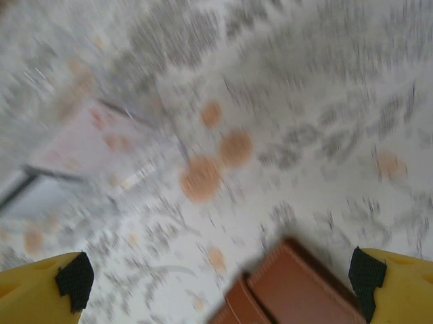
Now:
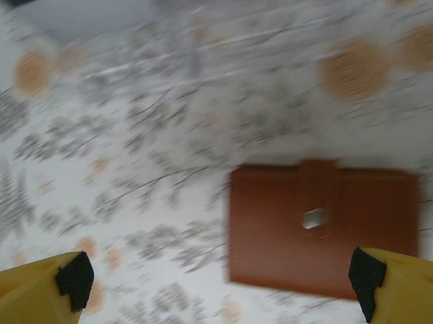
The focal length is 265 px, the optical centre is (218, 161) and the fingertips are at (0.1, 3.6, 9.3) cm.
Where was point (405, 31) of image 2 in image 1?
[218, 142]
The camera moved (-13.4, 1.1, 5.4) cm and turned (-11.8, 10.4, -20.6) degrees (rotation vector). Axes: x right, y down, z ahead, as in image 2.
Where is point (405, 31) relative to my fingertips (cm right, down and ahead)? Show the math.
Match in image 1: (218, 142)
Lens distortion: small
Corrected for the turn = (218, 142) rotated by (11.8, -10.4, 20.6) degrees = (187, 78)
Parallax in x = 187 − 405 = -218 px
Pixels from centre = 187 − 218 = -31 px
Depth = (focal length × move right − pixels from centre × move ahead) ÷ parallax = (265 × (-13.4) − (-31) × 5.4) ÷ (-218) = (-3551 − (-167.4)) ÷ (-218) = -3383.6 ÷ (-218) = 15.5 cm
Right of the camera ≈ 11.1 cm
Down from the camera ≈ -7.8 cm
Offset = (right, down, depth) − fingertips = (11.1, -7.8, 15.5) − (0.1, 3.6, 9.3) = (11.0, -11.4, 6.2) cm
Between the fingers? no
